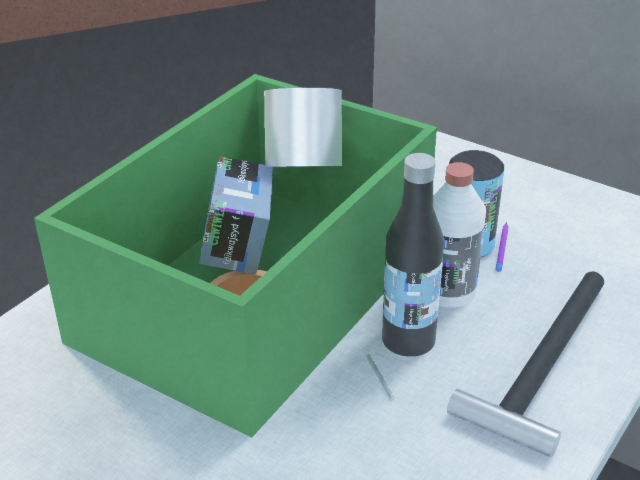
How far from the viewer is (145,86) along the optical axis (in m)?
3.02

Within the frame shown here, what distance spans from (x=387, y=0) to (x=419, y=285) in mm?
735

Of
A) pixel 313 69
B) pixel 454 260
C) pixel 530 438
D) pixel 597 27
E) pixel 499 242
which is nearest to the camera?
pixel 530 438

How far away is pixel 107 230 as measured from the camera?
1.05 m

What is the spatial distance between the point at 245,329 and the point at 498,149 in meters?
0.84

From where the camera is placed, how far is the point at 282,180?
1273 millimetres

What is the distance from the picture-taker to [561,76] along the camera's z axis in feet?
4.76

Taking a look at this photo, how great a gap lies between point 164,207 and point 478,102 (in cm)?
65.2

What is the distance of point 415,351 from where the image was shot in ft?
3.40

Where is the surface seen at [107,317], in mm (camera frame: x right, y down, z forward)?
(-218, 80, 979)

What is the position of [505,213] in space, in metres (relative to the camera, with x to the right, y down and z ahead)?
(0.245, -0.035, 1.260)

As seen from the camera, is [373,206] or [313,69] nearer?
[373,206]

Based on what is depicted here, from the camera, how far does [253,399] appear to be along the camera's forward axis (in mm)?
922

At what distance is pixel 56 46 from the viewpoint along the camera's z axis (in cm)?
326.3

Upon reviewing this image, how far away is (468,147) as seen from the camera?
4.587ft

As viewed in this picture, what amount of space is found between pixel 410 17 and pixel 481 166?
517 millimetres

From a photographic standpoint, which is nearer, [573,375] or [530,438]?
[530,438]
